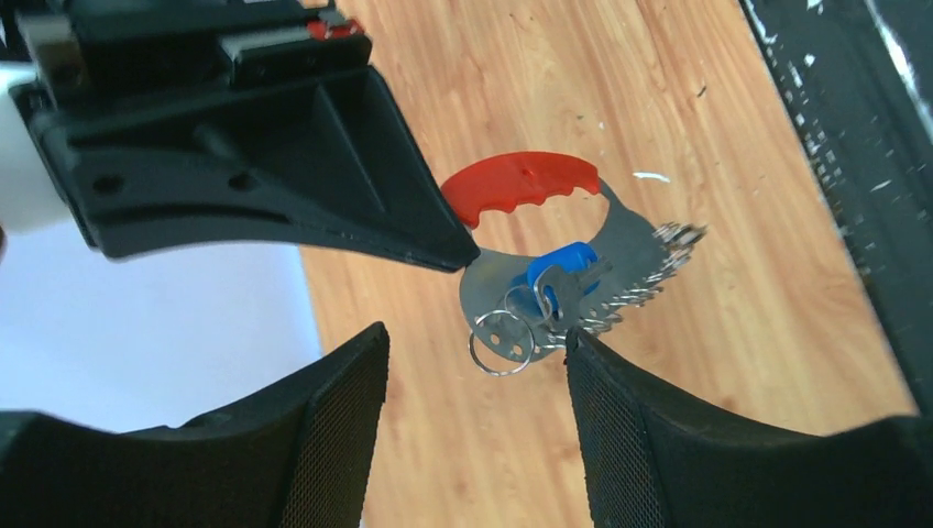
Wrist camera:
Q: If the hand keeps moving straight where it points, how far until the fingertips are level with the red handle?
A: 8 centimetres
Q: Is the target, the red handle, left or right of where the fingers are?
A: right
